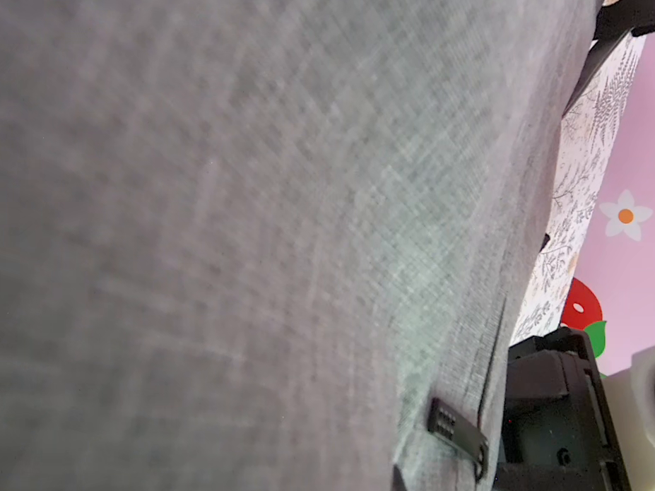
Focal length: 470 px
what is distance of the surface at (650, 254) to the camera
58.9 cm
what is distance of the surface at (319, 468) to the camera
6.4 cm
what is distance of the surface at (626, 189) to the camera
59.1 cm
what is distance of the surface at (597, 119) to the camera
45.8 cm
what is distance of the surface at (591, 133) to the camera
45.7 cm
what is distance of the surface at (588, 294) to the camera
65.7 cm
